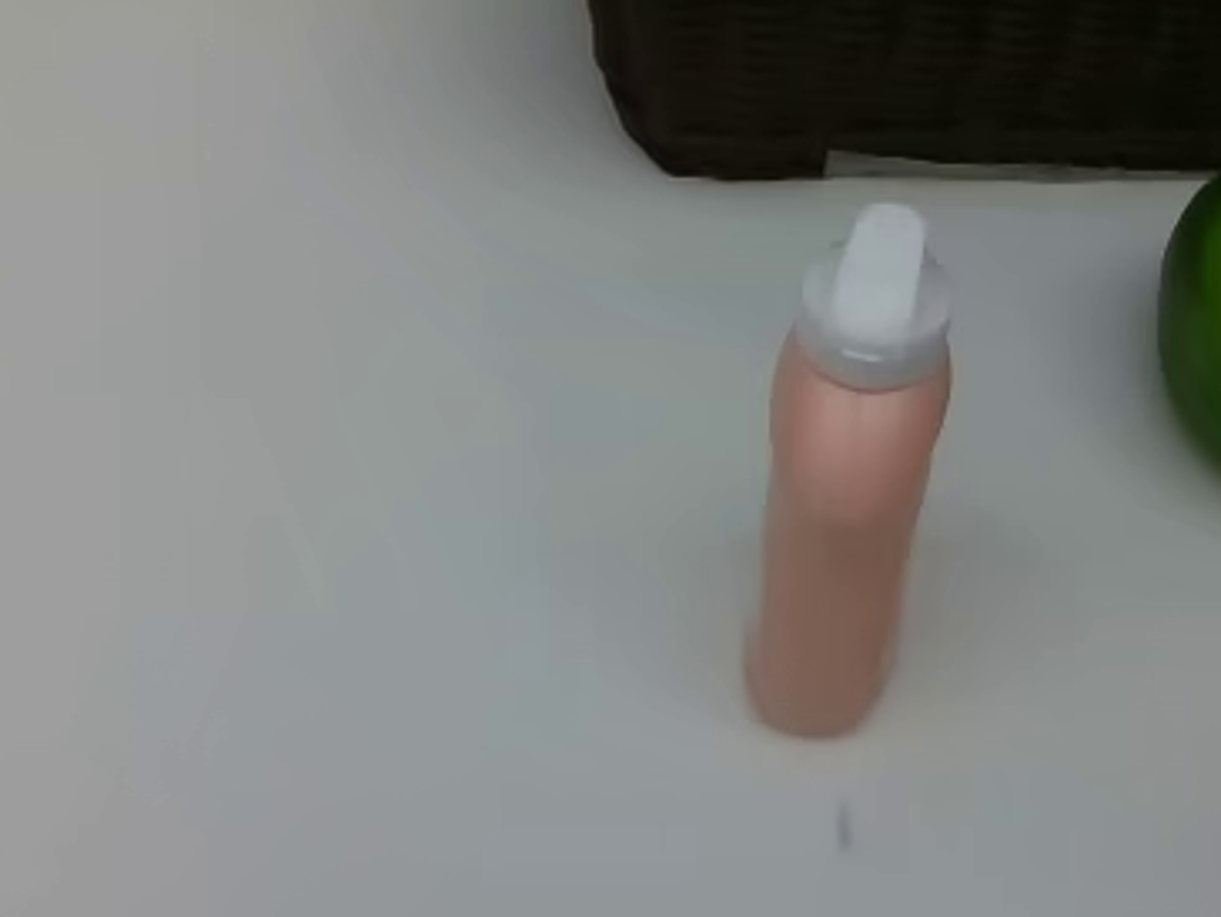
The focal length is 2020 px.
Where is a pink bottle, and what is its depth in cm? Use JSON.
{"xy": [864, 366], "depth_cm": 35.1}
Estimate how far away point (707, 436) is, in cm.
48.2
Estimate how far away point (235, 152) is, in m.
0.527
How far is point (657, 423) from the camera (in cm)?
48.3
